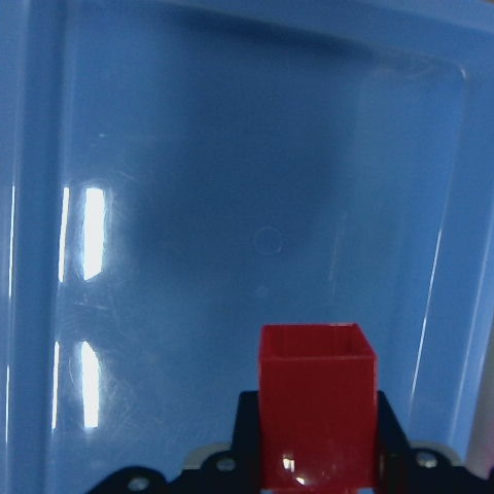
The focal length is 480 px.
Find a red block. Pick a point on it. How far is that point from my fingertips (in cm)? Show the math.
Where the fingertips would meet: pixel (311, 420), depth ≈ 16.0 cm
Red block: pixel (315, 395), depth ≈ 12.9 cm
Ahead = object depth − fingertip depth = 12.9 − 16.0 = -3.1 cm
Right of the fingertips ≈ -0.1 cm
Down from the fingertips ≈ -1.8 cm
Total distance = √(ahead² + right² + down²) = √((-3.1)² + (-0.1)² + (-1.8)²) = 3.6 cm
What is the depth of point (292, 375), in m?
0.13
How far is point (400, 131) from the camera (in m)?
0.27
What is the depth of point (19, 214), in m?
0.20
